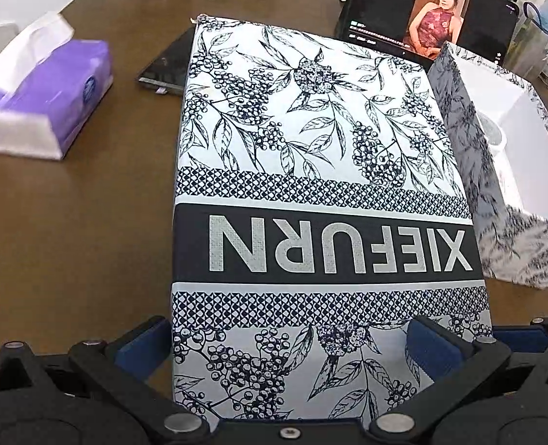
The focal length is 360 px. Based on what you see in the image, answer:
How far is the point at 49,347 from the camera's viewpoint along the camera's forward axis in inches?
8.47

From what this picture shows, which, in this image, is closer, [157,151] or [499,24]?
[157,151]

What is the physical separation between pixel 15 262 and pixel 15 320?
0.167 feet

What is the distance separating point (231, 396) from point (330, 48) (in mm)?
188

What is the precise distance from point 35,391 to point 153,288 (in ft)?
0.642

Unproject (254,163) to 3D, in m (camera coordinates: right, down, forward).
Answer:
(-0.008, -0.025, 0.149)

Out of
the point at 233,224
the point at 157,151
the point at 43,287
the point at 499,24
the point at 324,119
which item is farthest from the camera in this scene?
the point at 499,24

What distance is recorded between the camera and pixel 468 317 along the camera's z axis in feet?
0.486

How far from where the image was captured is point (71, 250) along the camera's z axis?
0.258 meters

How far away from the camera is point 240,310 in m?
0.125

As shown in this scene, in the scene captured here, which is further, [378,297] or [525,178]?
[525,178]

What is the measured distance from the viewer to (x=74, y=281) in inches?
9.64

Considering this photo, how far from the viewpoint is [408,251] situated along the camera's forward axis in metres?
0.154

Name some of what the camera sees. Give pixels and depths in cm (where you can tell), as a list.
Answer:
- box lid [315, 163]: 15.8 cm
- purple tissue pack [48, 105]
- brown desk [38, 226]: 26.4 cm
- dark phone [167, 68]: 37.6 cm
- tablet [426, 3]

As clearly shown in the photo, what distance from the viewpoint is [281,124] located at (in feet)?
0.528

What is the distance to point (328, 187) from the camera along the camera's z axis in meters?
0.155

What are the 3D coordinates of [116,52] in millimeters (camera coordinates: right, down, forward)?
(-212, -230, 410)

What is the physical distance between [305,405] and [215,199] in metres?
0.084
